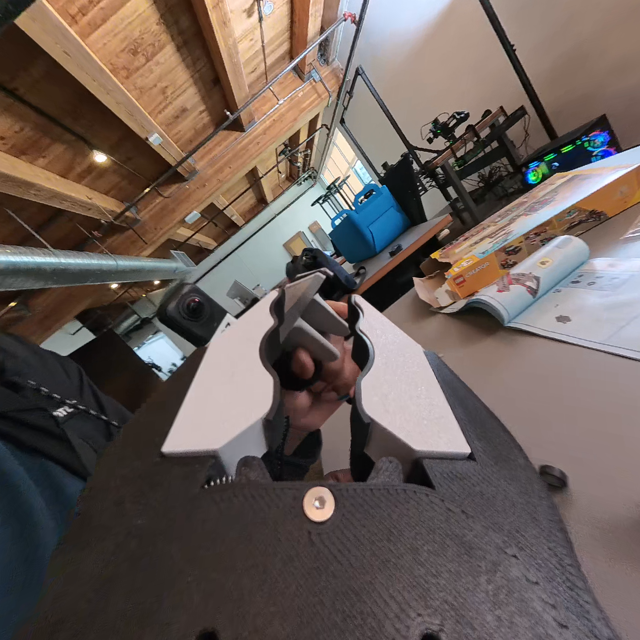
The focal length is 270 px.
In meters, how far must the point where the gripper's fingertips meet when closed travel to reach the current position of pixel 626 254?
0.375

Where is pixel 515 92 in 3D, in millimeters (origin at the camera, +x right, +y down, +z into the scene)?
(1826, -2125, 2512)

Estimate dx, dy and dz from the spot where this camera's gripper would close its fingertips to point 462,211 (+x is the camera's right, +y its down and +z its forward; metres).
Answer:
(1.718, -1.291, 3.089)

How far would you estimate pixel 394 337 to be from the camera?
10.1cm

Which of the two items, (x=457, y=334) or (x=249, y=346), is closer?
(x=249, y=346)

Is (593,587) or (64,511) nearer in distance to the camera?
(593,587)

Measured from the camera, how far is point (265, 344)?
97 millimetres

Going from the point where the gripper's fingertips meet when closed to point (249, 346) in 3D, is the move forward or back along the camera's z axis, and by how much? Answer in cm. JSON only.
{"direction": "back", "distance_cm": 5.9}

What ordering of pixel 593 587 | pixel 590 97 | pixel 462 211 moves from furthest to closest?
pixel 462 211, pixel 590 97, pixel 593 587

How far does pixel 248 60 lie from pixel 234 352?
16.104 ft

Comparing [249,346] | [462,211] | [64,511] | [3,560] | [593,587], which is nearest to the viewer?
[249,346]

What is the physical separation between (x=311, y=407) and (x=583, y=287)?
32.3 centimetres

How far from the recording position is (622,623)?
12.3 centimetres

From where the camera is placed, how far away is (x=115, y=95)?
2.420 meters

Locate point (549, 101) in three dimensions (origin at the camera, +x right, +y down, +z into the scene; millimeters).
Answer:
(2004, -1911, 2345)

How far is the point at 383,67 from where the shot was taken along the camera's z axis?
11.476 ft

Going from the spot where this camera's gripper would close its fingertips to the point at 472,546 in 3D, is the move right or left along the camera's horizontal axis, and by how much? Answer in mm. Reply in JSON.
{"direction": "right", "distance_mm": 27}

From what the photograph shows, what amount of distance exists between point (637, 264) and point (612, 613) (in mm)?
308

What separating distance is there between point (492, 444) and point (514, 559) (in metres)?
0.025

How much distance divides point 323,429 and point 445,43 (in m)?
3.934

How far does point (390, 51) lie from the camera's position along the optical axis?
10.702 feet

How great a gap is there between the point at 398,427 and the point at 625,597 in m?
0.173

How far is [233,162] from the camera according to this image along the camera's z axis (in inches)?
174.24

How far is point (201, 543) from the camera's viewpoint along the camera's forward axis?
4.5 centimetres

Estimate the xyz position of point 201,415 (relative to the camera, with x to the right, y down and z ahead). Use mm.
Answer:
(-31, 25, 71)

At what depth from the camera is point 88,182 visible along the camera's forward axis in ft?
11.222

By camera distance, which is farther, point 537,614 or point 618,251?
point 618,251
